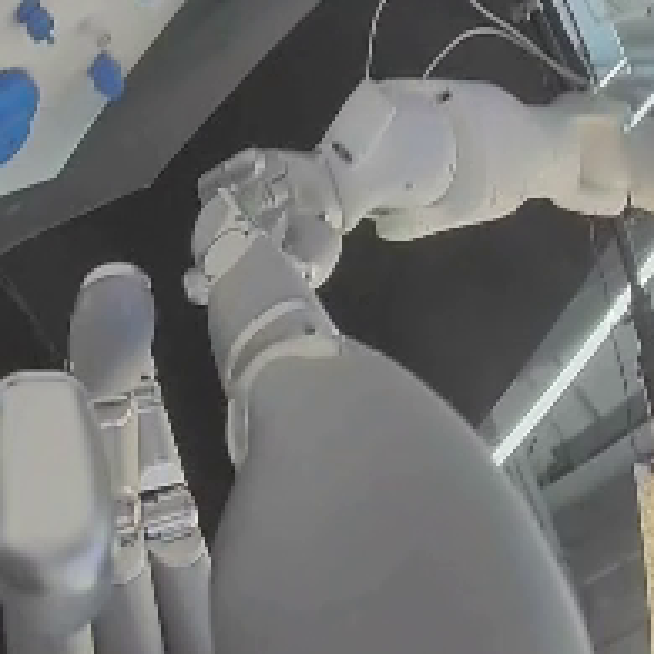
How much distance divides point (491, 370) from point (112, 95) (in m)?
1.340

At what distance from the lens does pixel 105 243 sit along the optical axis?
2.996 feet

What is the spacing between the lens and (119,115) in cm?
40.4

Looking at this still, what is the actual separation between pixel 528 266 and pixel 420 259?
1.370 feet

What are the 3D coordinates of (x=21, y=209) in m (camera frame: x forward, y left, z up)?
(0.368, 0.288, 0.101)

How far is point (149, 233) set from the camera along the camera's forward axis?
0.948m

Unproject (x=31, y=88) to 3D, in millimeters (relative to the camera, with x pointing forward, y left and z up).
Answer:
(212, 162, 116)

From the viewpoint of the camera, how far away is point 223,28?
44.1cm

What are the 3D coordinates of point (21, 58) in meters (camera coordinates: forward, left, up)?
(0.198, 0.160, 0.126)

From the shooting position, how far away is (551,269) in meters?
1.451

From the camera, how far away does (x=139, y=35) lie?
0.985 feet

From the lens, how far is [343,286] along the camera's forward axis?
1179 millimetres

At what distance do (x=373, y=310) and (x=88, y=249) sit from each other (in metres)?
0.728

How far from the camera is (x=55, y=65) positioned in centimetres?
23.3

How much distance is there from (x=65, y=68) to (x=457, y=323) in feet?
4.030

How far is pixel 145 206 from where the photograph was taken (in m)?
0.926
